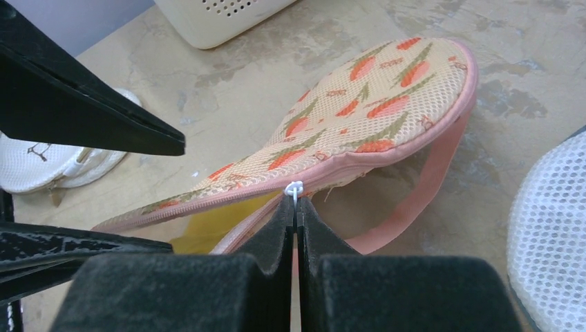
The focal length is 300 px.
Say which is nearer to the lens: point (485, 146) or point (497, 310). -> point (497, 310)
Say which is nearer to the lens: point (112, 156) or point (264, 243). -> point (264, 243)
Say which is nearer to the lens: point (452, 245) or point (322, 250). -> point (322, 250)
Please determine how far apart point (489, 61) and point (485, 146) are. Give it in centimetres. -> 10.6
